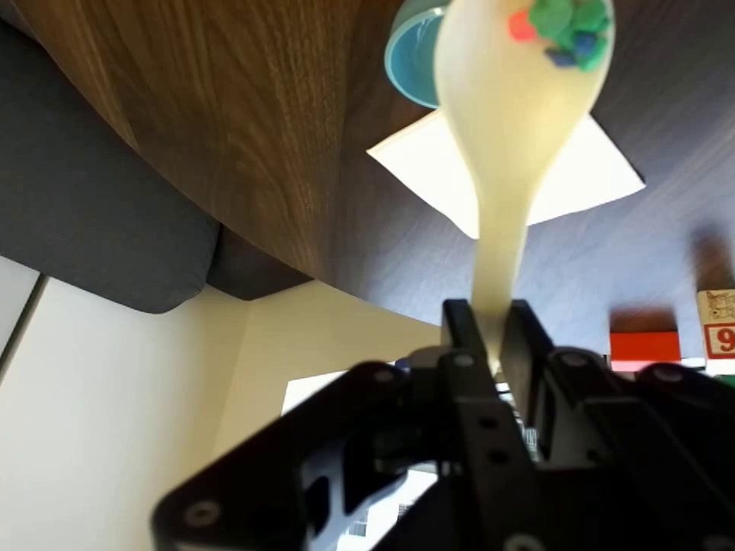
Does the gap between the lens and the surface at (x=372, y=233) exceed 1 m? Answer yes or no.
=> No
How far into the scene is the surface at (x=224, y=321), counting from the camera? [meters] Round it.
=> About 1.88 m
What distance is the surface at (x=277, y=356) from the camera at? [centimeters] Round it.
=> About 173 cm
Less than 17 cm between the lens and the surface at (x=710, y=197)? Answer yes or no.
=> No
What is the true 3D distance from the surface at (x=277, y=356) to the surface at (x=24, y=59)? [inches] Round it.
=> About 39 in
